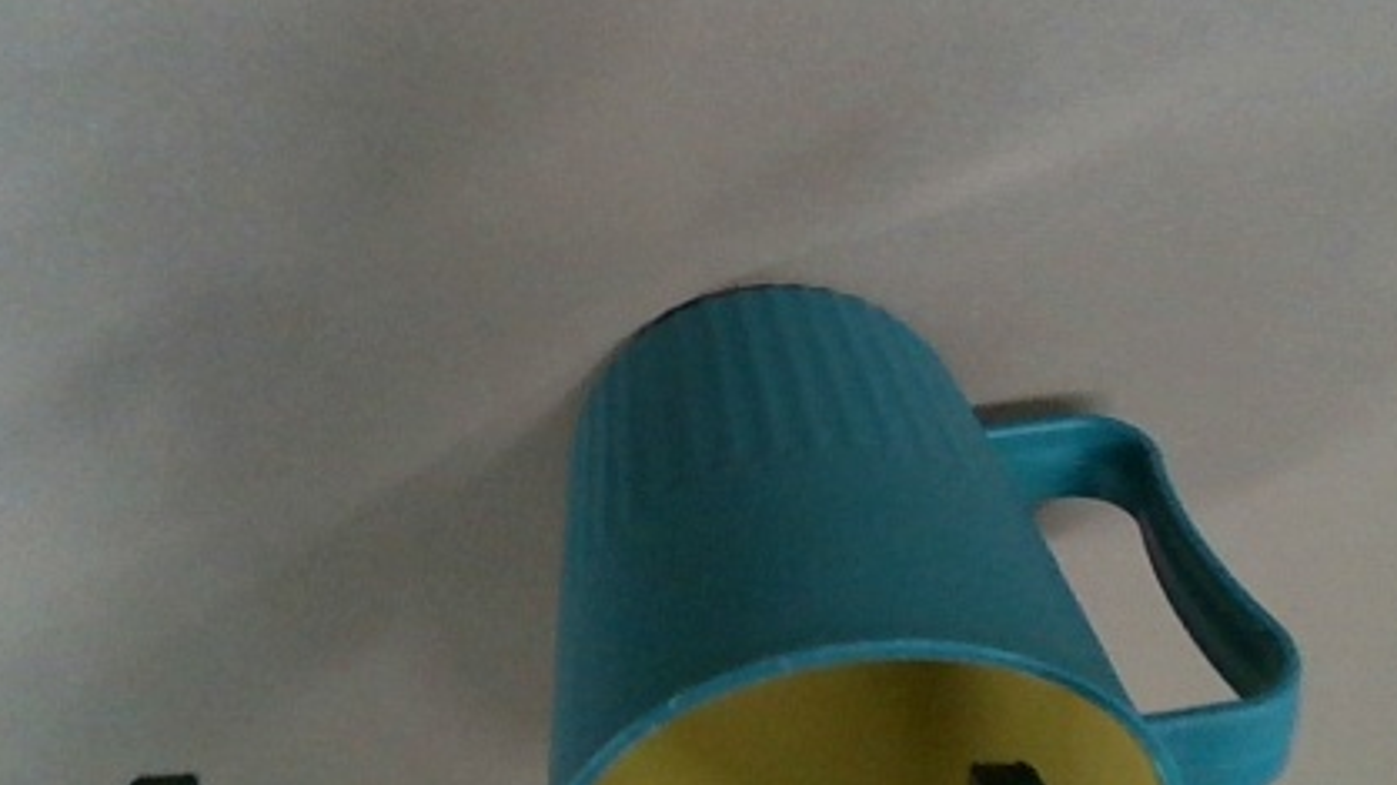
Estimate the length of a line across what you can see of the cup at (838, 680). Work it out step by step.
True span ≈ 10.4 cm
Edge pixels: (559, 658), (1292, 718)
Span in pixels = √((1292 − 559)² + (718 − 658)²) = 735 px
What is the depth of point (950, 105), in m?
0.223
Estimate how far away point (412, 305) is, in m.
0.234
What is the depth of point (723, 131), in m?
0.223
